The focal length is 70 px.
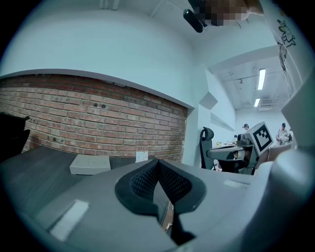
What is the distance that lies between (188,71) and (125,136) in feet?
3.94

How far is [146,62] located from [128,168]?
83.4 cm

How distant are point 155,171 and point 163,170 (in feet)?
0.04

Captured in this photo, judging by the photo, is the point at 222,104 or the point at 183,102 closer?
the point at 183,102

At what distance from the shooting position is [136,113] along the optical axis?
2.291 ft

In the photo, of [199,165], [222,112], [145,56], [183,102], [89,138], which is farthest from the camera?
[222,112]

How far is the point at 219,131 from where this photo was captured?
189.2cm

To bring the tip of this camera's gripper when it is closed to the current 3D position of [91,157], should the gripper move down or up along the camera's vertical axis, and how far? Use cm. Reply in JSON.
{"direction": "down", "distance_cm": 17.3}

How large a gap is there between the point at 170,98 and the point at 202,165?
2.738 feet

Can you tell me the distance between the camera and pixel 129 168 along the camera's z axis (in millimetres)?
79

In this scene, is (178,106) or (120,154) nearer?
(120,154)

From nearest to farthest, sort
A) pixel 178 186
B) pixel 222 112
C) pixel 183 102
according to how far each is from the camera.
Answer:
pixel 178 186 < pixel 183 102 < pixel 222 112

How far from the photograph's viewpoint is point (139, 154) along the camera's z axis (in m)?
0.50

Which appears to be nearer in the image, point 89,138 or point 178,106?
point 89,138

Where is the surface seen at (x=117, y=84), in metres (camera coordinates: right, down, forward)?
(-0.375, -0.372, 0.589)

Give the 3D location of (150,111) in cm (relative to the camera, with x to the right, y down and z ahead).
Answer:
(-8.0, -13.8, 77.5)

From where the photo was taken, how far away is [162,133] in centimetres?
85.4

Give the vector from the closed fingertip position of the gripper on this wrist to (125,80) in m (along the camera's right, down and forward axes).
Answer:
(-0.273, -0.411, 0.405)

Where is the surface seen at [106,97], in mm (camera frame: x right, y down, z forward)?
(-455, -245, 553)

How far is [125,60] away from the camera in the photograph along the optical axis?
19.27 inches

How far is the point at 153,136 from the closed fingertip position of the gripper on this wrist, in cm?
69.3

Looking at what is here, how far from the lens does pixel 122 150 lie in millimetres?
630

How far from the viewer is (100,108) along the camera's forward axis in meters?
0.53

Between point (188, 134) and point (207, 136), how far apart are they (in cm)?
28.6

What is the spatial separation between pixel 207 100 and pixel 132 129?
1.06 metres

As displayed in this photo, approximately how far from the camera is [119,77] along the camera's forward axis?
0.48 m

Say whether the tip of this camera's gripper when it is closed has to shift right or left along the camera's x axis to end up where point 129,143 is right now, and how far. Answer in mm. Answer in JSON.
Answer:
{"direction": "left", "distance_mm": 284}
